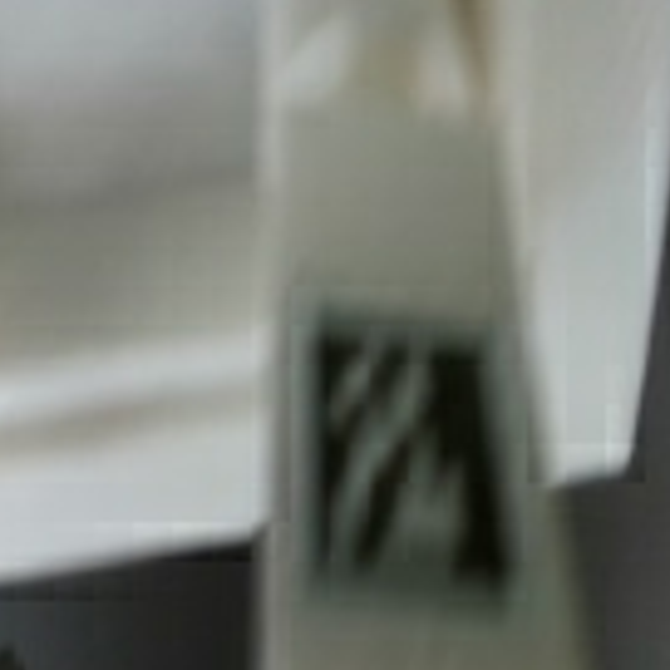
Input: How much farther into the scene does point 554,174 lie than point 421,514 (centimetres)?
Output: Point 554,174 sits 5.1 centimeters further back.
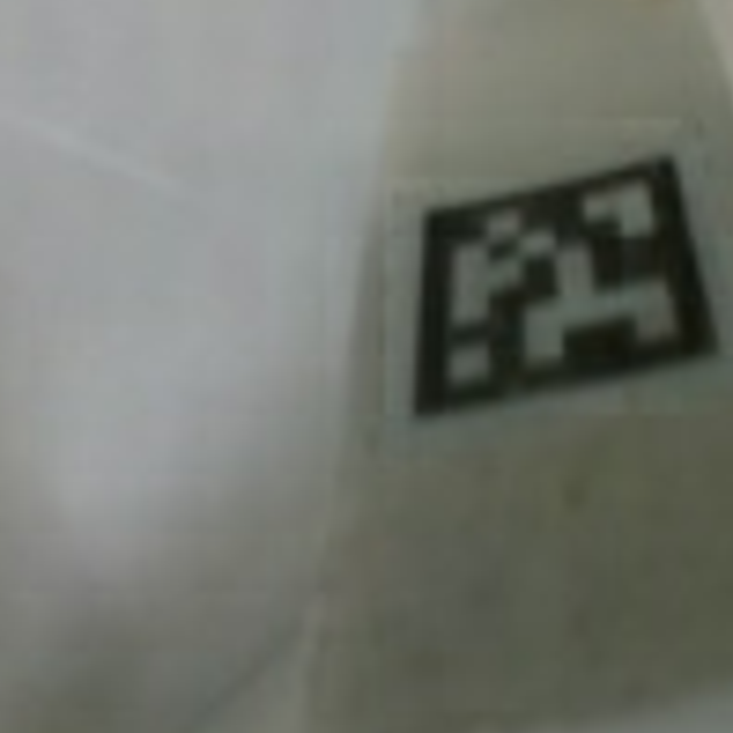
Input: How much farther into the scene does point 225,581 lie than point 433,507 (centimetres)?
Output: Point 225,581 sits 9.2 centimeters further back.
